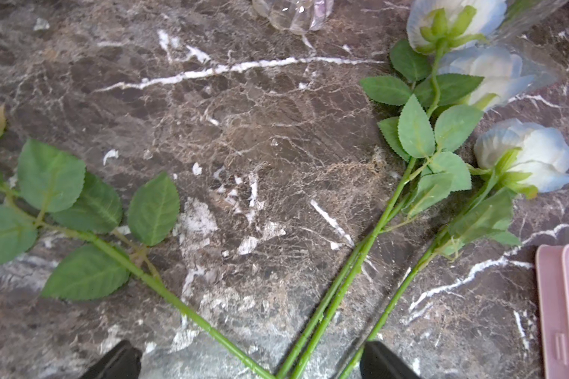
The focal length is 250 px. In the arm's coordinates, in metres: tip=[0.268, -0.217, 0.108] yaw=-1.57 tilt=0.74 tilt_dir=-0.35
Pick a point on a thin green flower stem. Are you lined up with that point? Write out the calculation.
Thin green flower stem: at (381, 223)
Where the gripper would land if it went straight down: (210, 313)
Gap right in the image ~ 0.148 m
Gap up in the image ~ 0.066 m
Image right, in the arm's axes = (cos(yaw), sin(yaw)) = (cos(-1.57), sin(-1.57)) = (0.001, -1.000)
Image up, in the arm's axes = (-sin(yaw), cos(yaw)) = (1.000, 0.001)
Move = gap right * image right + gap up * image up = 0.148 * (0.001, -1.000) + 0.066 * (1.000, 0.001) = (0.066, -0.148) m
Goal = tip + move = (0.268, -0.217) + (0.066, -0.148) = (0.334, -0.365) m
Distance to move = sqrt(0.066**2 + (-0.148)**2) = 0.162 m
Lined up (within 0.02 m)? 0.162 >= 0.02, so no
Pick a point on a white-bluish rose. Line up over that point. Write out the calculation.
White-bluish rose: at (491, 63)
Where the gripper would land if it went straight down: (210, 313)
Gap right in the image ~ 0.240 m
Gap up in the image ~ 0.201 m
Image right, in the arm's axes = (cos(yaw), sin(yaw)) = (cos(-1.57), sin(-1.57)) = (0.001, -1.000)
Image up, in the arm's axes = (-sin(yaw), cos(yaw)) = (1.000, 0.001)
Move = gap right * image right + gap up * image up = 0.240 * (0.001, -1.000) + 0.201 * (1.000, 0.001) = (0.201, -0.240) m
Goal = tip + move = (0.268, -0.217) + (0.201, -0.240) = (0.469, -0.457) m
Distance to move = sqrt(0.201**2 + (-0.240)**2) = 0.313 m
Lined up before moving (within 0.02 m)? 0.313 >= 0.02, so no
